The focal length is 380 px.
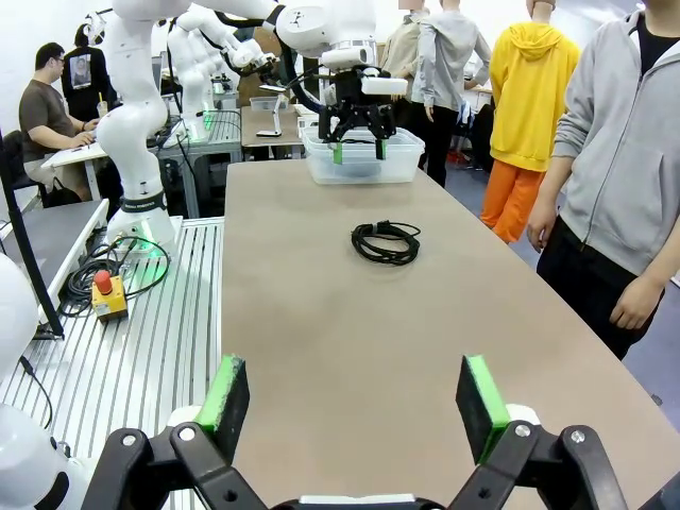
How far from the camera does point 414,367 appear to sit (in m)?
0.505

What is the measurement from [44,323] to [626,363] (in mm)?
2417

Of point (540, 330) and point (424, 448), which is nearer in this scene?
point (424, 448)

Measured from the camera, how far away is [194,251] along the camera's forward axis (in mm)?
992

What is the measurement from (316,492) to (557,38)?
1934 mm

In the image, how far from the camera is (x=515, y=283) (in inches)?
26.60

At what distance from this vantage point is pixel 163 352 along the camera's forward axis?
0.683 meters

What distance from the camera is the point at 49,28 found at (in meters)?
2.438

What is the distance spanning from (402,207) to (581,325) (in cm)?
50.6

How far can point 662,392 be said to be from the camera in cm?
143.6

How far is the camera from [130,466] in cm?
8.6

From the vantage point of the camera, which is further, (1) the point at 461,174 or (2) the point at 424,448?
(1) the point at 461,174

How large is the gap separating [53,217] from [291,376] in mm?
1059

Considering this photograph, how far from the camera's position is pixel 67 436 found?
49.0 cm

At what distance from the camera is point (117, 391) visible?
0.589 m

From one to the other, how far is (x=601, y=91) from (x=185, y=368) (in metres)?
1.059

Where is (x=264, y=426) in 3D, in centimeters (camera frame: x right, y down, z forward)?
(-9.0, 18.9, 41.5)

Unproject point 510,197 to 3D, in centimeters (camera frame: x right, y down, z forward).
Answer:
(91.2, -35.8, 193.7)

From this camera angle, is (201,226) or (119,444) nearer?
(119,444)

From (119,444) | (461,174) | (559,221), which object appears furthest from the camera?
(461,174)

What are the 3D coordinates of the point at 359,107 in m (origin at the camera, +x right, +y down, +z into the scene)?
(0.031, -0.270, 0.635)

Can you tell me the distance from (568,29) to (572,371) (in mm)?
4645

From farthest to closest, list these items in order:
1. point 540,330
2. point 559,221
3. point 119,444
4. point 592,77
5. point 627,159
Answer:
1. point 559,221
2. point 592,77
3. point 627,159
4. point 540,330
5. point 119,444
